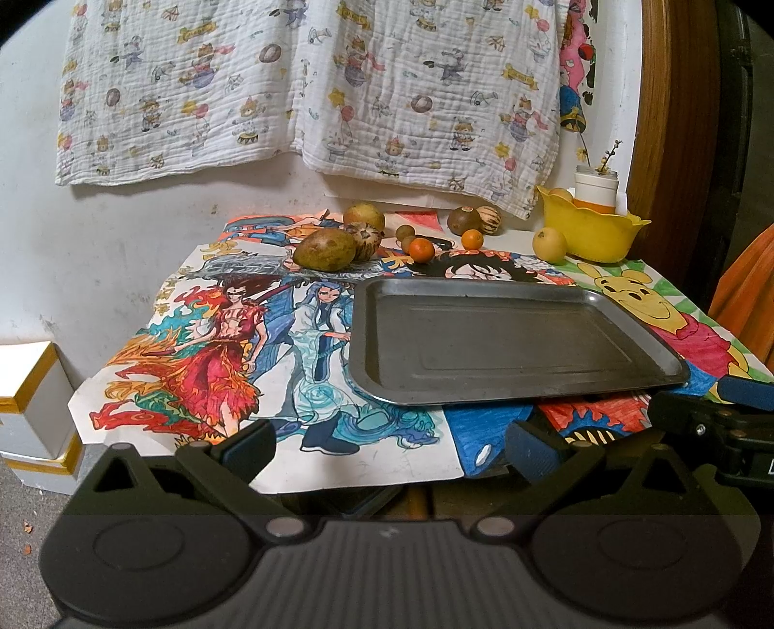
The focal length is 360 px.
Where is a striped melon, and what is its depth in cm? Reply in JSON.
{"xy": [364, 237], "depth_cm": 44.0}
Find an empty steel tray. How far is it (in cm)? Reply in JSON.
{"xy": [483, 308], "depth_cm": 36.2}
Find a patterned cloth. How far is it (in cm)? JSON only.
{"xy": [299, 88], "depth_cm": 46.2}
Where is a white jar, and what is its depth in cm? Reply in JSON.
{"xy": [595, 188], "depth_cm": 49.6}
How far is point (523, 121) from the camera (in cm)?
52.5
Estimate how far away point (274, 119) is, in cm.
47.6
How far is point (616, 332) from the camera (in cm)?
33.6
